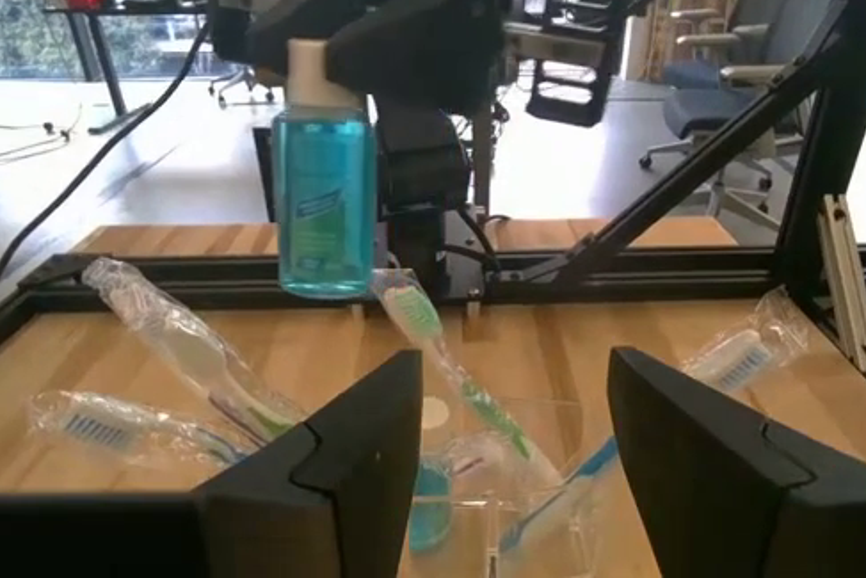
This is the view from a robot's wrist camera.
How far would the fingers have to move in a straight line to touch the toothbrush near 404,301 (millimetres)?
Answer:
Estimated at 140 millimetres.
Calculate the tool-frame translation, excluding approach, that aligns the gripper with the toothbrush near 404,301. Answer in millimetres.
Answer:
The gripper should go 38 millimetres left and 43 millimetres down.
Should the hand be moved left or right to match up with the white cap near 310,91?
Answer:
Hmm, left.
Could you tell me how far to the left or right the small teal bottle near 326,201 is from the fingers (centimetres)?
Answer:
5.9 centimetres left, approximately.
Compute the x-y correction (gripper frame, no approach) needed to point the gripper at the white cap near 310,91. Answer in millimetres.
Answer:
Aligning the claw with the white cap near 310,91 in the end effector's frame takes 61 millimetres left and 44 millimetres up.
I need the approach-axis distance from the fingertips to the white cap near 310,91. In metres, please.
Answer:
Roughly 0.094 metres ahead of the tips.
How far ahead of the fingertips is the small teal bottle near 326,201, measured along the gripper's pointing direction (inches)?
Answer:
3.7 inches more.
